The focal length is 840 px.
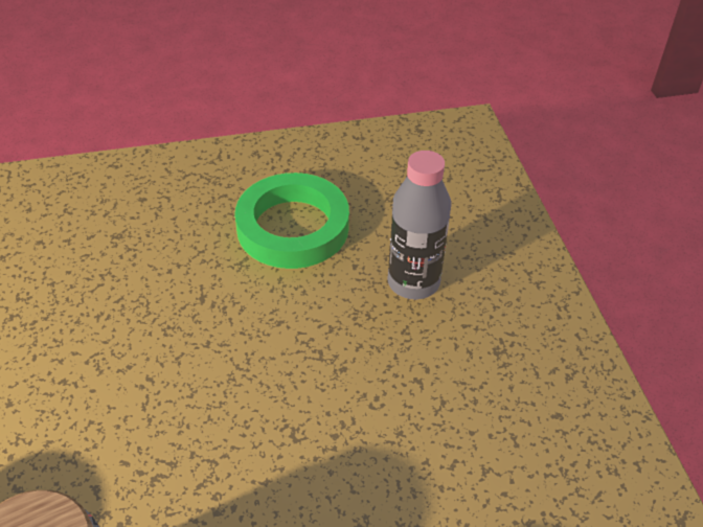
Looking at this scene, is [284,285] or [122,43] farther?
[122,43]

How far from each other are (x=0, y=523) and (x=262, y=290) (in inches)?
13.81

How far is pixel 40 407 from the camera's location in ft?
2.292

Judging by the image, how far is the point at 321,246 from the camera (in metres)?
0.801

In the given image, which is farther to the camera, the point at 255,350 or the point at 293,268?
the point at 293,268

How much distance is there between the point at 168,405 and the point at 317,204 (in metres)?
0.269

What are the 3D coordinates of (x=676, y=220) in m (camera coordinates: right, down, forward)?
(0.755, -0.101, 1.987)

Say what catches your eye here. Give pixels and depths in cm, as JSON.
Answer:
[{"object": "bottle", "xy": [420, 228], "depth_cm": 71.9}]

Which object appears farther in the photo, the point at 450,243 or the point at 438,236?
the point at 450,243

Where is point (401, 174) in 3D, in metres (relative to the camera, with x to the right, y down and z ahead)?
(0.053, -0.096, 0.907)

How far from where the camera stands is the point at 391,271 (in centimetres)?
78.0

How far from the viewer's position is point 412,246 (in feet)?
2.415

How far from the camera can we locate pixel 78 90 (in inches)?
90.69

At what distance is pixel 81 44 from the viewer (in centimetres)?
245.8

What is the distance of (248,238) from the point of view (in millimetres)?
804

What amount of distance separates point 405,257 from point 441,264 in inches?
1.62

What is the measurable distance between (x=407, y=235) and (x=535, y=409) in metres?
0.180

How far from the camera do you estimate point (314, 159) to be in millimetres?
921
